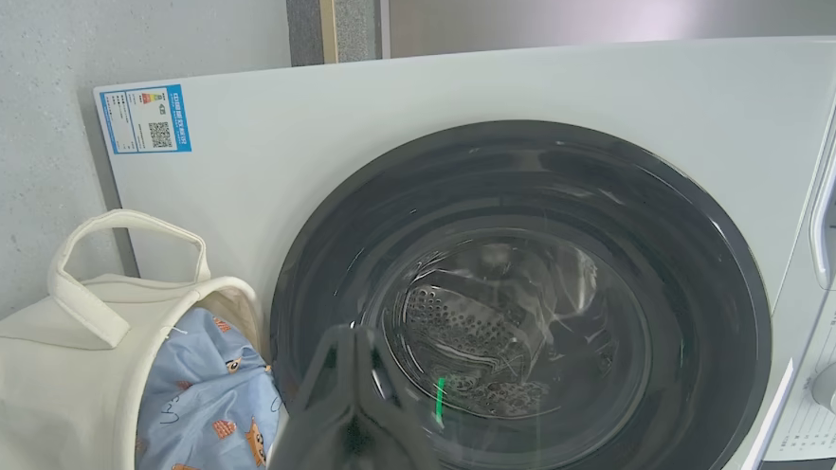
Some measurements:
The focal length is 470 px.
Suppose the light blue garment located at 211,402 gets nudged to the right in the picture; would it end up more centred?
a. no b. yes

b

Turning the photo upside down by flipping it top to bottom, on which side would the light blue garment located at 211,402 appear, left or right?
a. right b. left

b

